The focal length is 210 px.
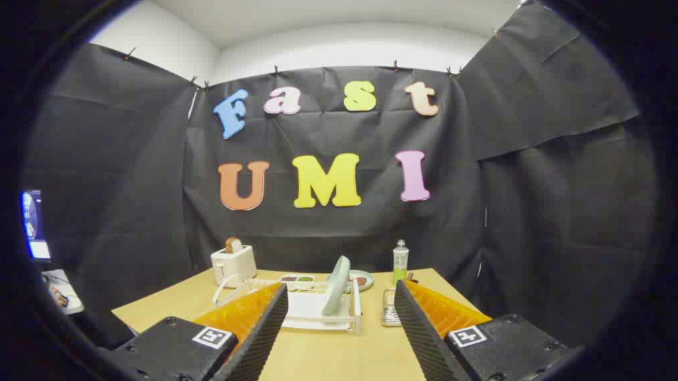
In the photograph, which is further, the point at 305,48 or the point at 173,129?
the point at 305,48

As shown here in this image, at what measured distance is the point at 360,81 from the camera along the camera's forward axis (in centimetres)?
116.8

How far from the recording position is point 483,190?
3.465 feet

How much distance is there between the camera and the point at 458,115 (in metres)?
1.123

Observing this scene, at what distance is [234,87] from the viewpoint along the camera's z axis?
1.146 meters

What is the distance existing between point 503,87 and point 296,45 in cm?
156.5

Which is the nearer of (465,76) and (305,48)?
(465,76)

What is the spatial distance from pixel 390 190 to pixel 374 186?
3.37 inches

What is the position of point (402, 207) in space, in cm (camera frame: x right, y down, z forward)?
(33.5, 10.0, 109.2)

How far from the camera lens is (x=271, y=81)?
1.159 m

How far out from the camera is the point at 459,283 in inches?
39.71

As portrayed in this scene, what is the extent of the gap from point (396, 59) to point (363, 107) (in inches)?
24.02

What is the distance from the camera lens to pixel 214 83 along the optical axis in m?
1.222

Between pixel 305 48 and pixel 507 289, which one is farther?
pixel 305 48

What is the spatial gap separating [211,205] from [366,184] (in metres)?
0.880

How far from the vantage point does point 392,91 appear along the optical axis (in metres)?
1.170

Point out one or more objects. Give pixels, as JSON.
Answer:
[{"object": "white dish rack", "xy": [319, 310]}, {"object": "tabletop", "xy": [337, 368]}]

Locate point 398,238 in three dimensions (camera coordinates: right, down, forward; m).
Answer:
(0.315, 0.289, 1.073)
